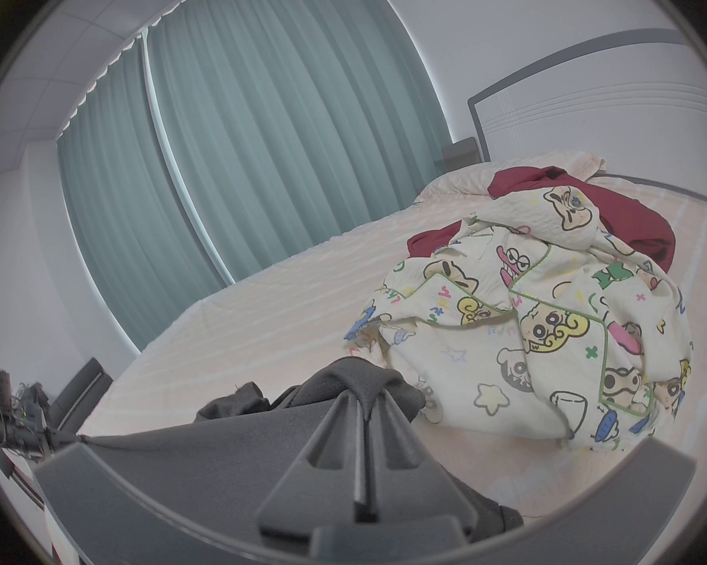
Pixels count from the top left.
Operator: How much distance separates the camera from the surface at column 217, row 147?
Robot: 1026 mm.
Operator: How far from the camera would you say the surface at column 275, row 205 is?
Robot: 1217 mm.
Operator: closer one? the surface at column 479, row 124 / the surface at column 401, row 231
Robot: The surface at column 401, row 231.
Operator: How far is the surface at column 359, row 201 from me, looking through this camera?
Robot: 1263 mm.
